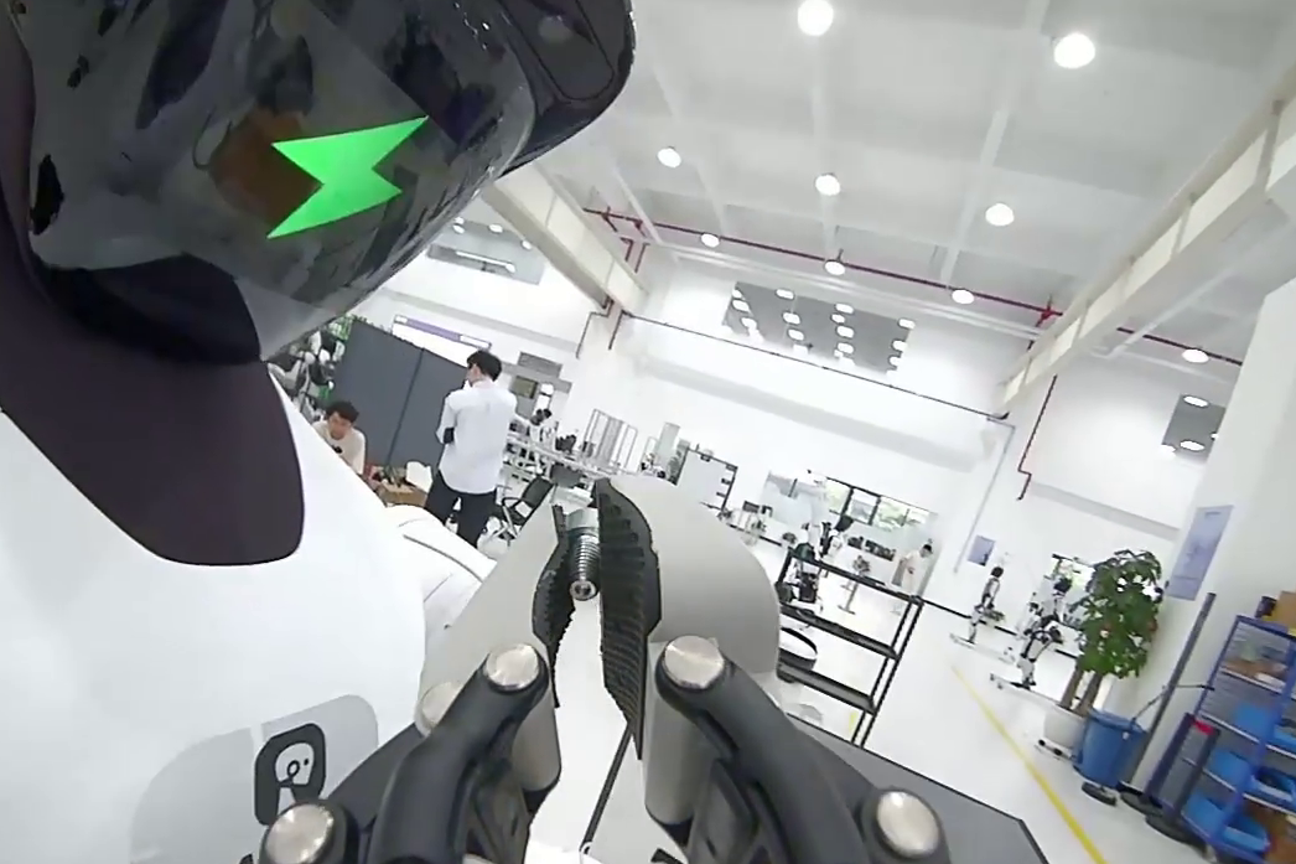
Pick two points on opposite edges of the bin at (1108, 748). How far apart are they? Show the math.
Physical span ≈ 58.5 cm
Edges: (1097, 783), (1120, 716)
Span in pixels = √((1120 - 1097)² + (783 - 716)²) = 71 px
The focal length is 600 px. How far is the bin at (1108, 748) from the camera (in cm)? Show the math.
Distance = focal length · physical span / span in pixels = 600 · 58.5 / 71 = 494.4 cm
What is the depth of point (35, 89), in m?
0.164
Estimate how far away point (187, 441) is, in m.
0.219
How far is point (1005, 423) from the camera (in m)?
7.361
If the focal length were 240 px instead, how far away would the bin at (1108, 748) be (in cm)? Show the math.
Distance = focal length · physical span / span in pixels = 240 · 58.5 / 71 = 197.7 cm
